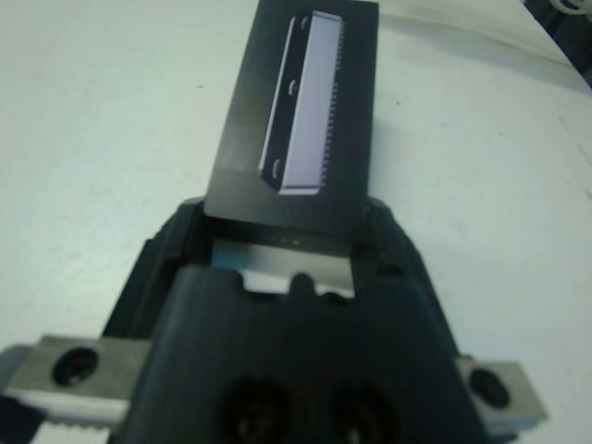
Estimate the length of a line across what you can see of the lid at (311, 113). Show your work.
Actual span ≈ 5.4 cm
Endpoints: (232, 100), (371, 123)
Apparent span = √((371 - 232)² + (123 - 100)²) = 141 px
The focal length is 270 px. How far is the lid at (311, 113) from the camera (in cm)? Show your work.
Depth = focal length × actual span / apparent span = 270 × 5.4 / 141 = 10.3 cm
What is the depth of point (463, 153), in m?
0.163
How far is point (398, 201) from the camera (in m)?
0.139
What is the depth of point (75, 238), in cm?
11.4
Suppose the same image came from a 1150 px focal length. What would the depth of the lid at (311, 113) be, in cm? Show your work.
Depth = focal length × actual span / apparent span = 1150 × 5.4 / 141 = 44.0 cm
